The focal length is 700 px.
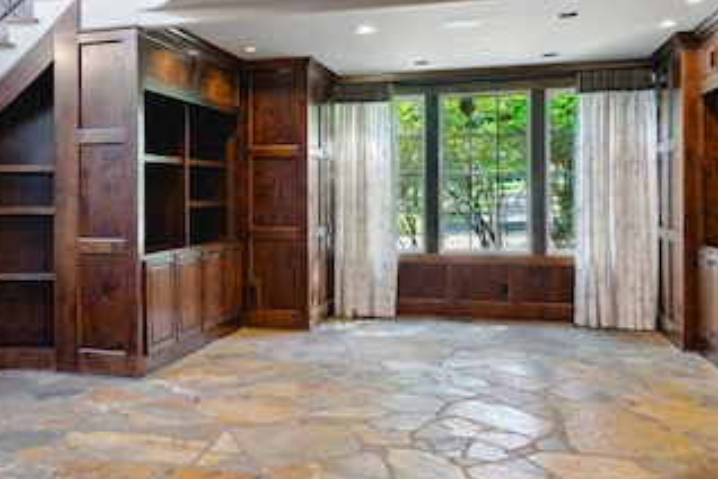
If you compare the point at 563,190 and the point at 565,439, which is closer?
the point at 565,439

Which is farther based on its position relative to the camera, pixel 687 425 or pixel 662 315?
pixel 662 315

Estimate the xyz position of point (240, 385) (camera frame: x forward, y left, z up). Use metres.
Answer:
(4.81, 0.82, -0.99)

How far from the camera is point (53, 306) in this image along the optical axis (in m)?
5.22

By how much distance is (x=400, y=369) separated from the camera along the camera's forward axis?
5.37 m

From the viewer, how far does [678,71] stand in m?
6.05

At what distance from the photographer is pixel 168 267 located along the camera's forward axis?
5303mm

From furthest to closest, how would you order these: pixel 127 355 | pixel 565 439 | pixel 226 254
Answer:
pixel 226 254, pixel 127 355, pixel 565 439

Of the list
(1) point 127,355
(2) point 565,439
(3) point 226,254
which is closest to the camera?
(2) point 565,439

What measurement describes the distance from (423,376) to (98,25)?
342 cm

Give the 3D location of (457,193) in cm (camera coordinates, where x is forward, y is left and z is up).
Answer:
(764, -100, 51)

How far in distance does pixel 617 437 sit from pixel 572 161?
12.7 ft

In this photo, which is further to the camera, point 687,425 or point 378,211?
point 378,211

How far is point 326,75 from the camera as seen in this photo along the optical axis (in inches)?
282

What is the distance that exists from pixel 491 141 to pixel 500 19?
2.51m

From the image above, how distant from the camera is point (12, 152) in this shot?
510cm

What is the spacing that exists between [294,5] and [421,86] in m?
3.01

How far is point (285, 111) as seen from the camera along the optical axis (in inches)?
262

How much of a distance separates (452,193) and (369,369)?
2.87 meters

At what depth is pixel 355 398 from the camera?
15.1 feet

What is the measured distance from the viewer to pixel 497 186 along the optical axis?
7558mm

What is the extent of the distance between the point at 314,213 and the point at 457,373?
230 cm

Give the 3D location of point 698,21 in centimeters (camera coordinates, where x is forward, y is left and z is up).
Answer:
(548, -244, 161)
